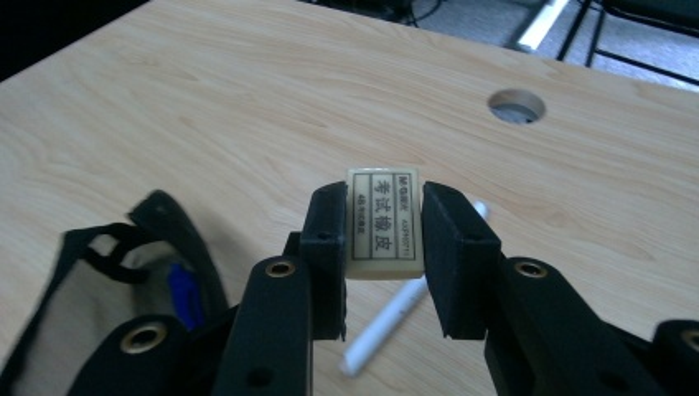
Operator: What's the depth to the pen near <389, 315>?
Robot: About 219 millimeters.
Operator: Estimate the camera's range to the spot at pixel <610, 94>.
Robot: About 321 millimeters.
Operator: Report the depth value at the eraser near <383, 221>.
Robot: About 102 millimeters.
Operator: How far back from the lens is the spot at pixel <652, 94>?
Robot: About 316 millimeters.
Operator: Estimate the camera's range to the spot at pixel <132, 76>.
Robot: About 420 millimeters.
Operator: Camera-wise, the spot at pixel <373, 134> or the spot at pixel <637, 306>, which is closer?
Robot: The spot at pixel <637, 306>.
